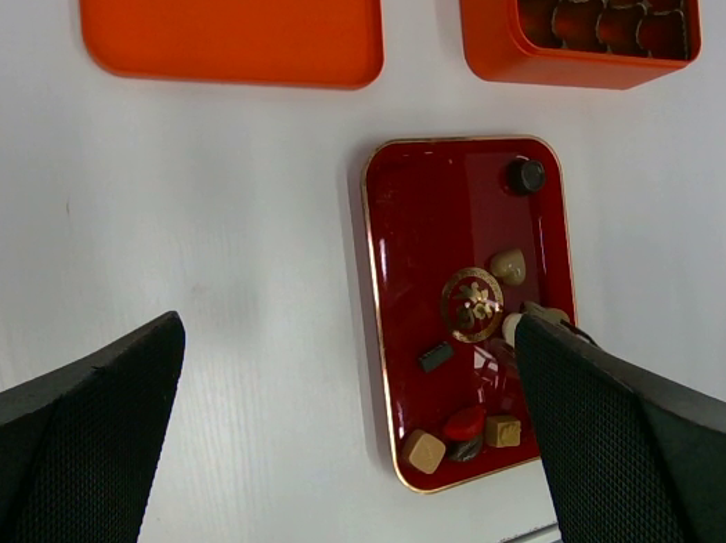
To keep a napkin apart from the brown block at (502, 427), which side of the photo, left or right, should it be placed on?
Left.
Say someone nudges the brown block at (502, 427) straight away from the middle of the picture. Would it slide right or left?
Right.
